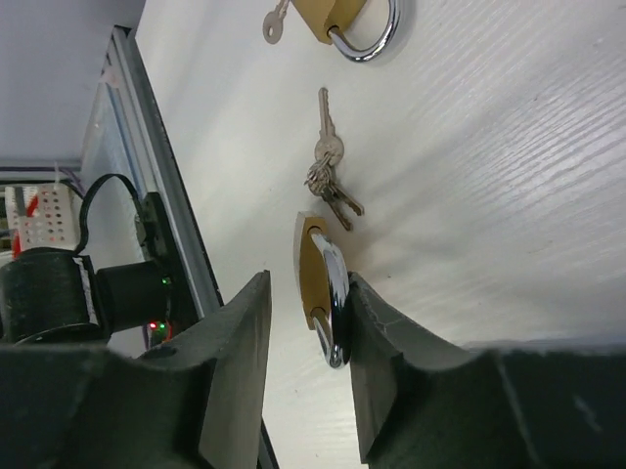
Operator: What's the depth of the metal rail @ (147,147) in this frame, in centimeters? Roughly is fine.
Robot: about 41 cm
Operator: Let me know the depth of point (548,236). Use centimeters. Roughly is fine.
Robot: about 14 cm
Operator: Straight-line distance, the metal rail @ (147,147) to point (133,126), in centimeters? Roughly is fine.
Robot: about 4 cm
Operator: What distance separates point (552,322) from the camera, in centimeters? Roughly is fine.
Robot: about 14 cm
